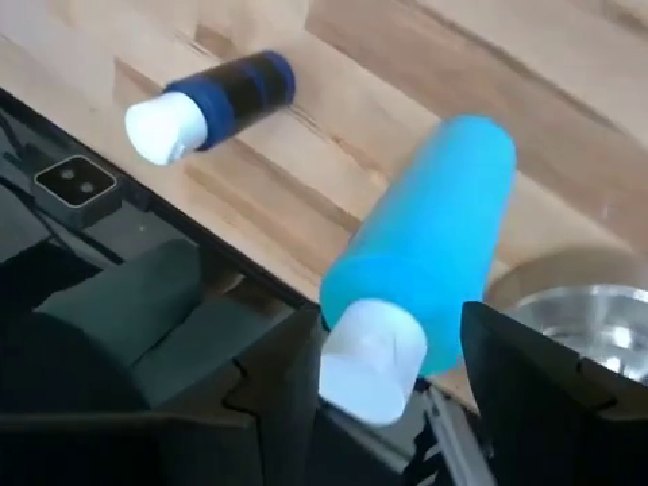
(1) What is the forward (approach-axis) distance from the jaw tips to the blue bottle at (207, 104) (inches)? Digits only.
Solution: 4.2
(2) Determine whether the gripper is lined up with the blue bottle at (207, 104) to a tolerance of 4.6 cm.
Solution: nope
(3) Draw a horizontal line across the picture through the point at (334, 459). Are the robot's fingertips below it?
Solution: nope
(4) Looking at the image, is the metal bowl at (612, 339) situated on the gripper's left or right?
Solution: right
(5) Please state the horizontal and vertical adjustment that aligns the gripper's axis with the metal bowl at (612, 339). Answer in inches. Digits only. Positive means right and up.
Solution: (4.5, -2.6)
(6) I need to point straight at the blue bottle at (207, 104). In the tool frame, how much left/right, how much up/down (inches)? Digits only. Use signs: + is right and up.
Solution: (-3.0, 1.8)
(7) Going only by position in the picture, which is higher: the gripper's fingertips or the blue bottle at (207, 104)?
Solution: the blue bottle at (207, 104)
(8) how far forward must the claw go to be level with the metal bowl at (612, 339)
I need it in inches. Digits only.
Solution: 3.5
